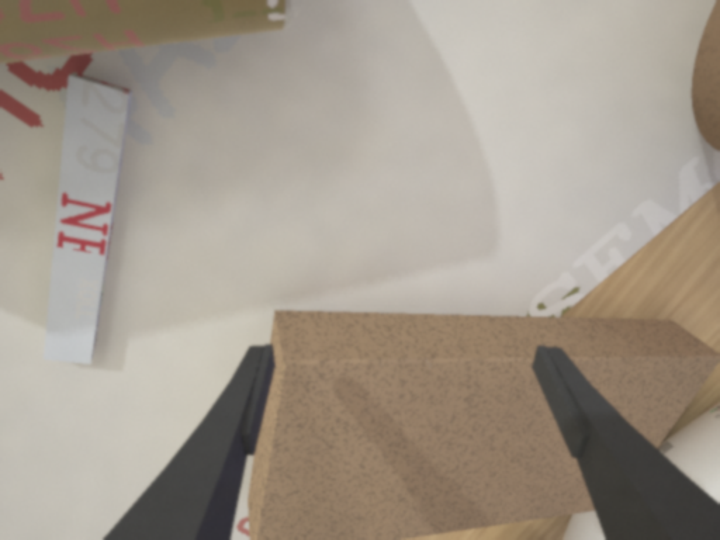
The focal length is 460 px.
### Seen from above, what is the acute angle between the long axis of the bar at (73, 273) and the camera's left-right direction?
69°

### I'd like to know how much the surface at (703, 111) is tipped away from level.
81°

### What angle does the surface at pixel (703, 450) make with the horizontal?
77°

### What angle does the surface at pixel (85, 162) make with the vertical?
90°

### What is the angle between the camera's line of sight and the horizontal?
56°

